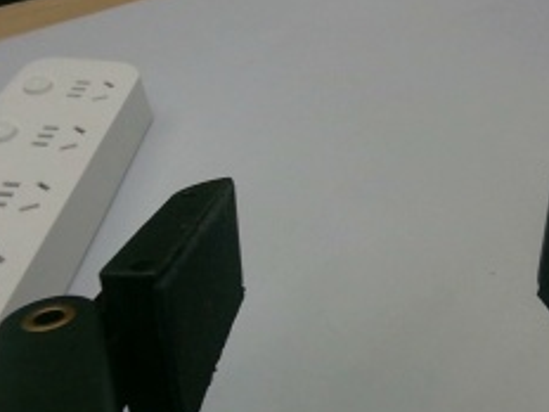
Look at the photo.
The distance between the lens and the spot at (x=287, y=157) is 311 mm.
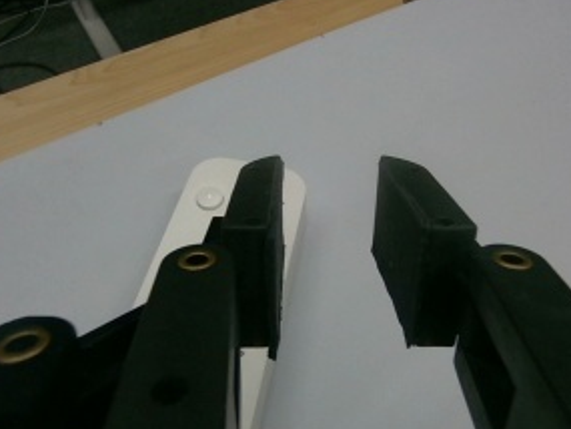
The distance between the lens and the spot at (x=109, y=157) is 303 mm.
